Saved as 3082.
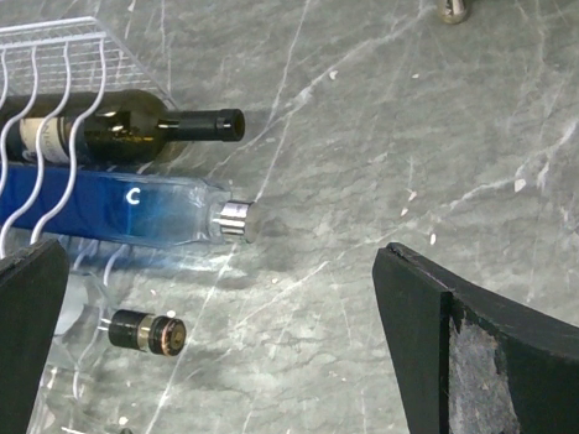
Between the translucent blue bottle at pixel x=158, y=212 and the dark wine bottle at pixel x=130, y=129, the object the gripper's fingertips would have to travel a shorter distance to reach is the translucent blue bottle.
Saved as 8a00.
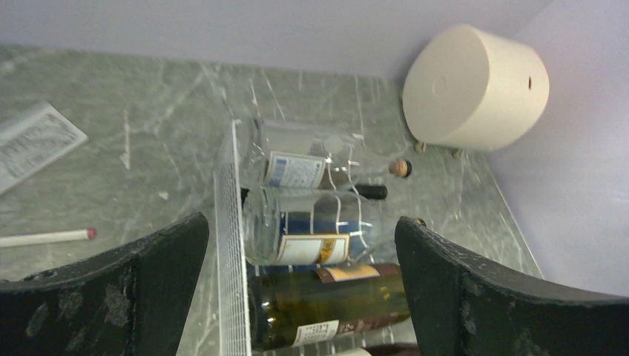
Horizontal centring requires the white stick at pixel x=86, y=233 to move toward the right.
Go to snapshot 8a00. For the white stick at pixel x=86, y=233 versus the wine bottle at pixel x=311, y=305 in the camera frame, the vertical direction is up.
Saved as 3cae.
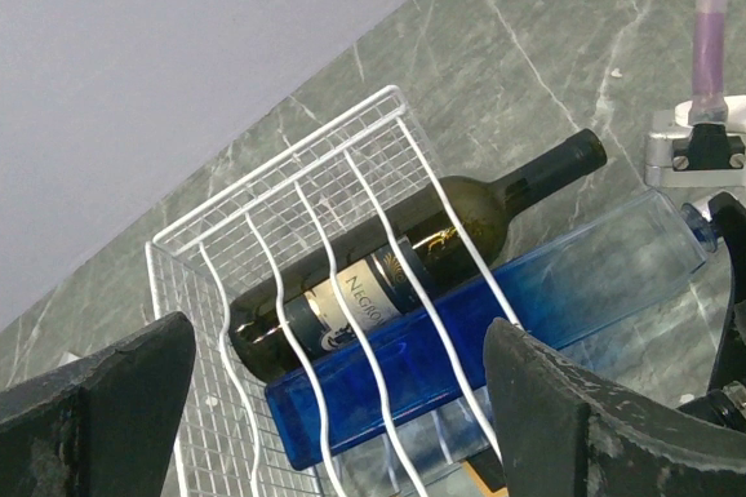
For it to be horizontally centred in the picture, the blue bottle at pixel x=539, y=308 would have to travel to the left.
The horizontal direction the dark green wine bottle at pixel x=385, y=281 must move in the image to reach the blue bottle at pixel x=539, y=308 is right.
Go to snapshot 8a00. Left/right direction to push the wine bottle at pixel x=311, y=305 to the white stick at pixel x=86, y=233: left.
